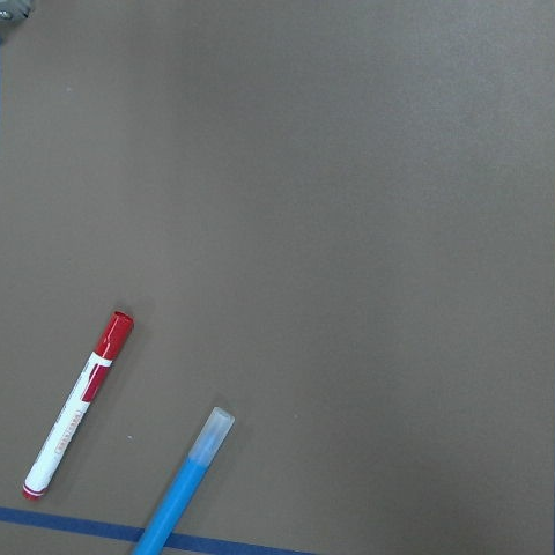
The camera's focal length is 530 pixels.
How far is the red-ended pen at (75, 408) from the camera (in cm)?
36.8
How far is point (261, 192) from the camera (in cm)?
35.7
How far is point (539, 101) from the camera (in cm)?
31.9
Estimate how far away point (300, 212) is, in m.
0.350
